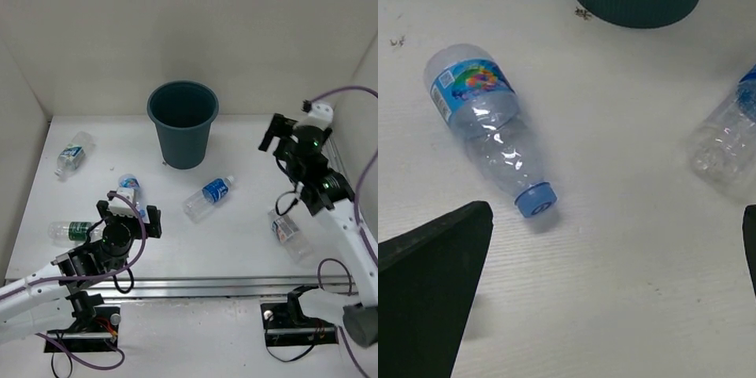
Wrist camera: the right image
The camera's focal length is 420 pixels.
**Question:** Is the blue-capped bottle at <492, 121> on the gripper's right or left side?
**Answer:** Left

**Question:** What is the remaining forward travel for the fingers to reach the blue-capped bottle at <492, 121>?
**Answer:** About 0.162 m

